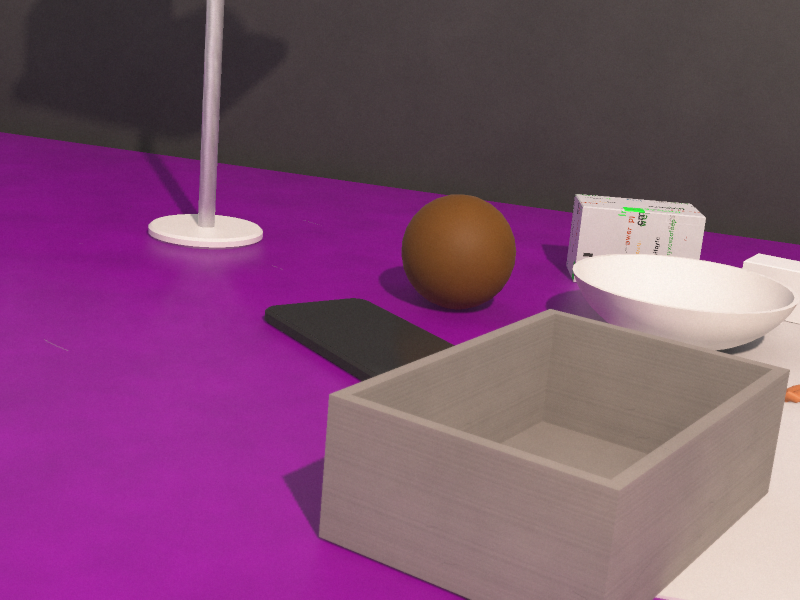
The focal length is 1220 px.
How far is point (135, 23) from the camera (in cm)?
124.5
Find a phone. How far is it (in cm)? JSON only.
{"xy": [355, 335], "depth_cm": 68.2}
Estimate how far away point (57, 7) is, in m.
1.268
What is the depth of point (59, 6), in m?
1.267
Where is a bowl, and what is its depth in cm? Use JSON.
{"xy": [684, 292], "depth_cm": 80.4}
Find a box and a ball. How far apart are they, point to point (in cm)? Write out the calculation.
Box: at (633, 228), depth ≈ 86.0 cm
Ball: at (458, 251), depth ≈ 73.9 cm
Gap in the image plane ≈ 13.1 cm
Depth gap = 86.0 - 73.9 = 12.1 cm
Total distance = sqrt(gap in the image plane^2 + depth gap^2) = sqrt(13.1^2 + 12.1^2) = 17.8 cm
